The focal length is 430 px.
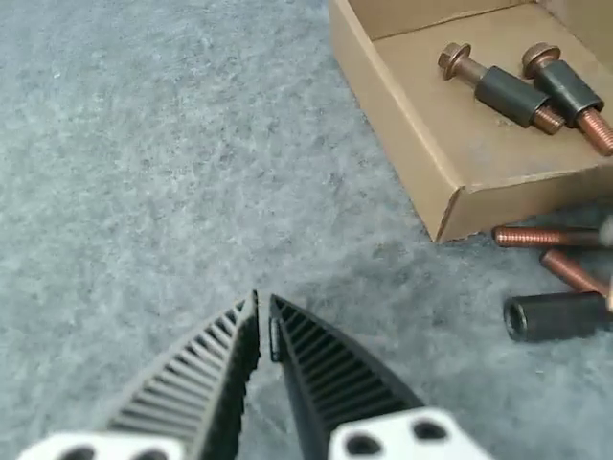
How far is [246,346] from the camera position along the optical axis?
10.9 centimetres

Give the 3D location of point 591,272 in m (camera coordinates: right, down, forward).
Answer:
(0.114, 0.015, 0.172)

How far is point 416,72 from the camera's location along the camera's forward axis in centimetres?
23.5

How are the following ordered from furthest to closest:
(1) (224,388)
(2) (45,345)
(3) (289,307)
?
(2) (45,345), (3) (289,307), (1) (224,388)

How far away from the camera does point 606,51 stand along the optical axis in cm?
22.1

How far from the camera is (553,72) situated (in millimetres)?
210

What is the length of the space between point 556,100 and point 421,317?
0.426 ft

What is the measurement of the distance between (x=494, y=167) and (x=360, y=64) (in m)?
0.079

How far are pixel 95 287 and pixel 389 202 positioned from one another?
0.131 m

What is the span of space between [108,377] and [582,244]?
0.629 ft

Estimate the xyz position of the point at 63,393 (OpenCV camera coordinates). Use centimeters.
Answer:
(-9.0, 5.9, 16.1)

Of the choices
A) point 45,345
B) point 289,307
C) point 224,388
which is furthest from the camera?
point 45,345

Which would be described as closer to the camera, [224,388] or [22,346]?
[224,388]

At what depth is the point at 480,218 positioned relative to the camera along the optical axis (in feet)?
0.566

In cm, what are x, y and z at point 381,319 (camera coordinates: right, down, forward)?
(3.0, 3.3, 16.8)

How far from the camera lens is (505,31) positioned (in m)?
0.243

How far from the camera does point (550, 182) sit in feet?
0.530

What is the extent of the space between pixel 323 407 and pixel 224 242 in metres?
0.112

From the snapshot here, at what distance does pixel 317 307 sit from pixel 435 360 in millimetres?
48

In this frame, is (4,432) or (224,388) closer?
(224,388)

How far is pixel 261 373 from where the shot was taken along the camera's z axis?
0.157 m

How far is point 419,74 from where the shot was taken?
23.4cm

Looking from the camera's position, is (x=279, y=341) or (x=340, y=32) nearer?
(x=279, y=341)
